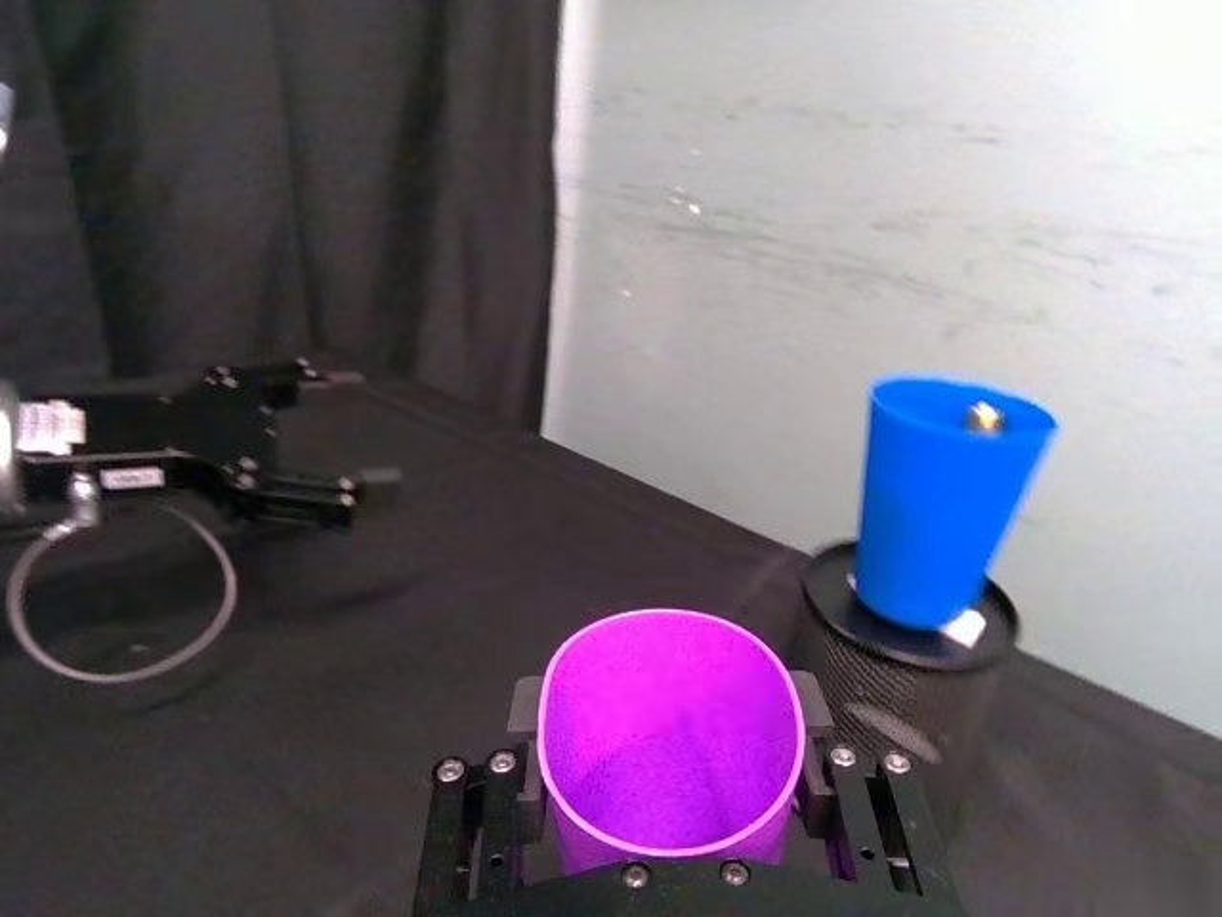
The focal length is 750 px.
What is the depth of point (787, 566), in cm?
50.7
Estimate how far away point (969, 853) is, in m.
0.308
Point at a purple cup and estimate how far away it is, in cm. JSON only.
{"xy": [673, 730], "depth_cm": 17.2}
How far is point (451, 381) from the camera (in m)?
0.969
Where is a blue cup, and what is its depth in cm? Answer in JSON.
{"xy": [944, 482], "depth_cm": 24.9}
